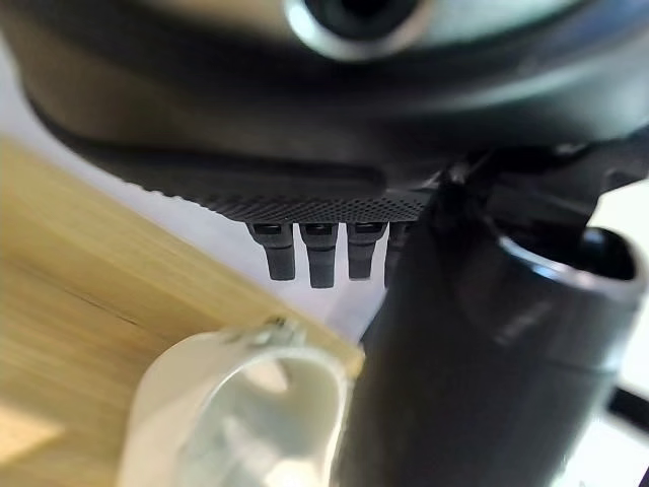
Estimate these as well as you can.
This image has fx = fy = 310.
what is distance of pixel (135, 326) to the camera 25.8 cm
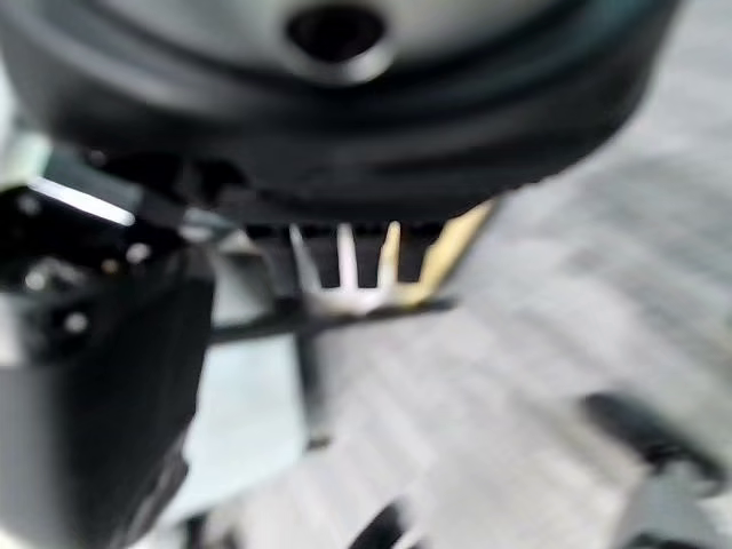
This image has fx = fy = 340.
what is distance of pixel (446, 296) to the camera 76.4 cm
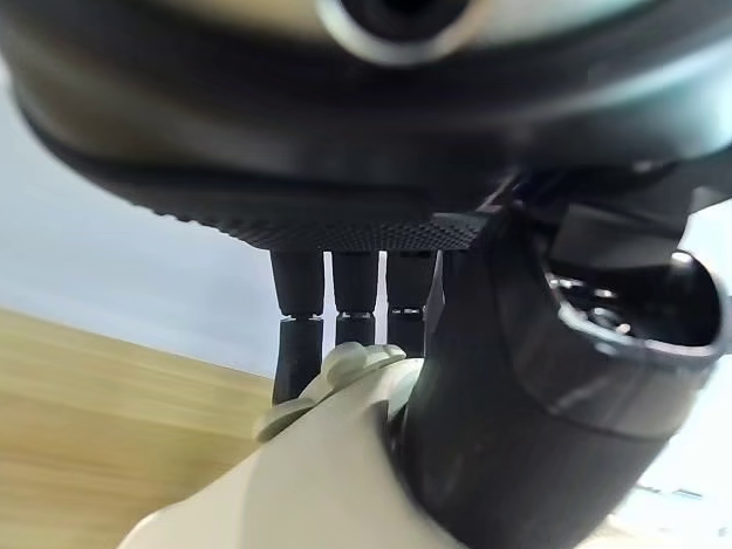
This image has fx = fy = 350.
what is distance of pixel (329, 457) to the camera 8.0 cm
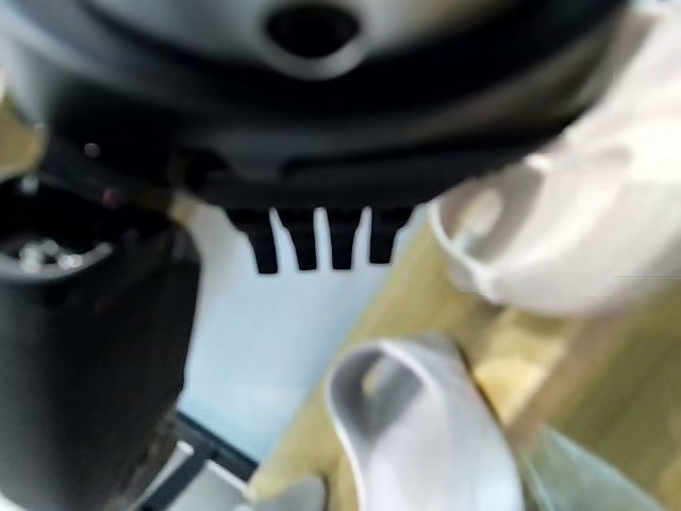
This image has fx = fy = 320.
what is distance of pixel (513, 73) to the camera 4.5 cm
